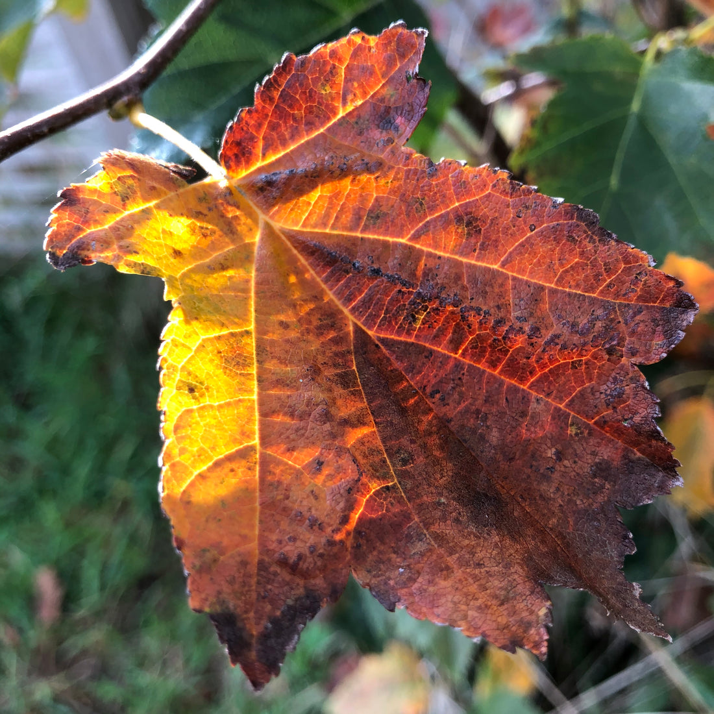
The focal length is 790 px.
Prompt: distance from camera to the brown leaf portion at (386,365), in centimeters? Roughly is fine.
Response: Approx. 10 cm

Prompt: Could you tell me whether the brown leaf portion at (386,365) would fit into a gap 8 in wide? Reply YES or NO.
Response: YES

